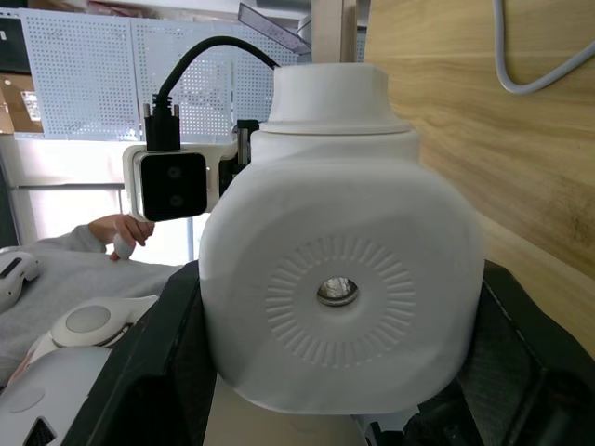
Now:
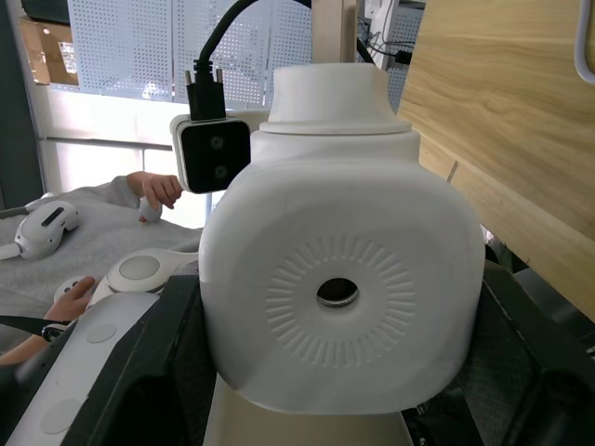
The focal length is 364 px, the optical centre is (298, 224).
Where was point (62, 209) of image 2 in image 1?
[20, 259]
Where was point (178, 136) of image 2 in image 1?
moved
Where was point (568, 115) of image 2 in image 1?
[499, 124]
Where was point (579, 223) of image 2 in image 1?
[522, 229]
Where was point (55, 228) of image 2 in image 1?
[13, 279]
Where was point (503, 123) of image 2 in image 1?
[445, 136]
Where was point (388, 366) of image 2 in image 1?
moved
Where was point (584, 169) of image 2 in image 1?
[519, 176]
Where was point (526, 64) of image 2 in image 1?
[458, 78]
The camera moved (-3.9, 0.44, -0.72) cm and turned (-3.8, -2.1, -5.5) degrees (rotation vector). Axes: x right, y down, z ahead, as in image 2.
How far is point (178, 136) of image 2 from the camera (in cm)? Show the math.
Match in image 1: it moved, so can't triangulate
Depth: about 21.5 cm
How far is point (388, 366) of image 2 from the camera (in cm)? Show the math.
Match in image 1: it moved, so can't triangulate
Depth: about 7.7 cm
